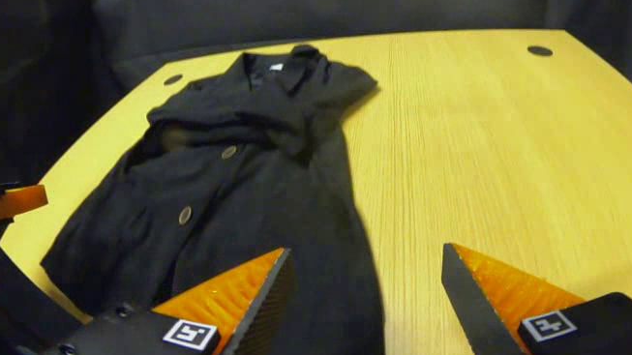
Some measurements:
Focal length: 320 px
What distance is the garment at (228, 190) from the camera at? 12.6 inches
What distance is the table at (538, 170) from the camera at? 10.5 inches
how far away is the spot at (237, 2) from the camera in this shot 31.5 inches
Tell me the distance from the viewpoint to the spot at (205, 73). 27.2 inches
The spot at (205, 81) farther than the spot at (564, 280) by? 18.2 inches
